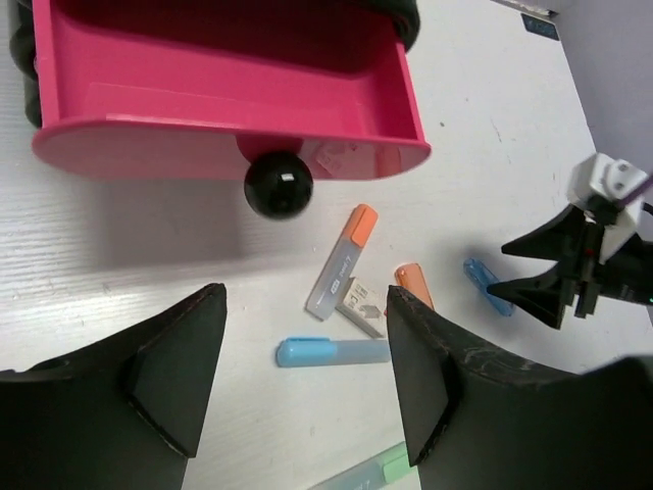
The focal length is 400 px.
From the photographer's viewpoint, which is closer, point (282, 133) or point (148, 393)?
point (148, 393)

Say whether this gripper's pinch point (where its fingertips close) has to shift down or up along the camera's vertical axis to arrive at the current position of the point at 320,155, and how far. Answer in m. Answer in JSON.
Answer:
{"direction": "up", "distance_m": 0.059}

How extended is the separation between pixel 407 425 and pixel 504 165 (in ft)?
1.665

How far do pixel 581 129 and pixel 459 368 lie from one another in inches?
30.32

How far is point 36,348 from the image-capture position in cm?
24.5

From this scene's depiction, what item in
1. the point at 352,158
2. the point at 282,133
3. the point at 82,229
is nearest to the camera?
the point at 282,133

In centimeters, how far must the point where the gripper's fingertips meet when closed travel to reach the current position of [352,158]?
8.0

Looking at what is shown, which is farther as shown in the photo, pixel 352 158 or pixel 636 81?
pixel 636 81

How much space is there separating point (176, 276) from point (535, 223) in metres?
0.476

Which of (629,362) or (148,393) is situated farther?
(148,393)

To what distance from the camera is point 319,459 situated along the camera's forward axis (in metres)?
0.320

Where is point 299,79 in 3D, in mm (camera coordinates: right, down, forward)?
(-11, -95, 224)

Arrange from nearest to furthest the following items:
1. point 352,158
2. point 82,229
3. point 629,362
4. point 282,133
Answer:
point 629,362, point 282,133, point 352,158, point 82,229

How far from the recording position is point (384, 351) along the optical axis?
35.6 cm

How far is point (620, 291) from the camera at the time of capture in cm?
35.0

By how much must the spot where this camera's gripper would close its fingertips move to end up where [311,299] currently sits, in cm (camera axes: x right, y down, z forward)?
(-0.1, 2.6, 19.1)

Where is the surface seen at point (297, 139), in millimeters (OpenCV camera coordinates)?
(-9, -44, 161)

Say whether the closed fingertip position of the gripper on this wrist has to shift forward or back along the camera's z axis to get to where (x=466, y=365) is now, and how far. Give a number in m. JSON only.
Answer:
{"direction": "back", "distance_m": 0.075}

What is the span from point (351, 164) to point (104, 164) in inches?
4.44

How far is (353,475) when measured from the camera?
32.3 centimetres

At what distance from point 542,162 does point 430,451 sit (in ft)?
1.999

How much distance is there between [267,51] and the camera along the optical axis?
0.214m

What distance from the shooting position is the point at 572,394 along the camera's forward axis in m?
0.043

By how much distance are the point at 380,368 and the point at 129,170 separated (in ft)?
0.917

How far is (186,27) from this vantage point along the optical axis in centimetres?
19.2

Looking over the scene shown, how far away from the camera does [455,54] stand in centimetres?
53.7

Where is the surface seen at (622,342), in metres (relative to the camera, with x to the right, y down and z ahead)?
(0.457, 0.141, 0.595)
